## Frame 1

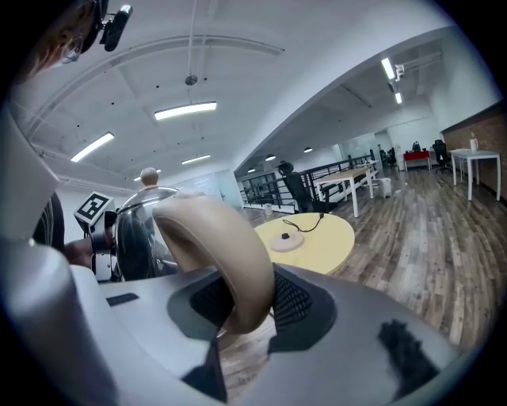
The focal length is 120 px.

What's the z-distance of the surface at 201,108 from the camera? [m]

1.93

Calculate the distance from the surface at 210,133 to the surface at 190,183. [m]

2.50

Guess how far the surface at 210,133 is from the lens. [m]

4.28

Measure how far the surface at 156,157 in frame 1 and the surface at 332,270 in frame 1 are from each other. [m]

6.62

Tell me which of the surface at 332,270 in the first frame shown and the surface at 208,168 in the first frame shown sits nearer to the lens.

surface at 332,270 in the first frame shown

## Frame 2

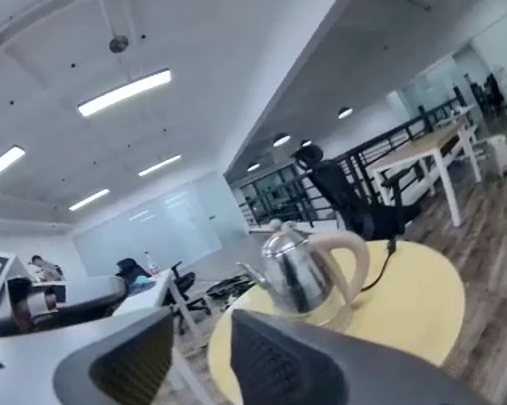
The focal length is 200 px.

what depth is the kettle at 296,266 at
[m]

0.36

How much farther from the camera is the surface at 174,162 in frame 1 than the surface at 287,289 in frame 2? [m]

4.44

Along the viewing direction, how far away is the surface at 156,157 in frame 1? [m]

4.35

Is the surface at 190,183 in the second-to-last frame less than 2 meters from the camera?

No

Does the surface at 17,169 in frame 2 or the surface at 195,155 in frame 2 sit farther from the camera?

surface at 195,155 in frame 2

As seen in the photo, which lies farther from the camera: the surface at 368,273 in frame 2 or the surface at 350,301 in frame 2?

surface at 368,273 in frame 2

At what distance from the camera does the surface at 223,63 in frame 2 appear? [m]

3.25

